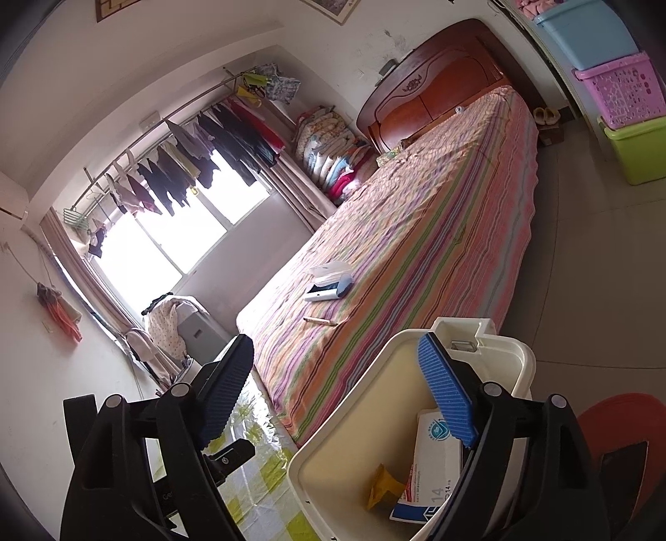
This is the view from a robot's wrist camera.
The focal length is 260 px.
Question: closest to cam between point x=448, y=306 and point x=160, y=256?
Answer: point x=448, y=306

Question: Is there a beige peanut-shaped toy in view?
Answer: no

Question: Can you tell if the bin at pixel x=346, y=437 is closer to the camera than point x=353, y=382?
Answer: yes

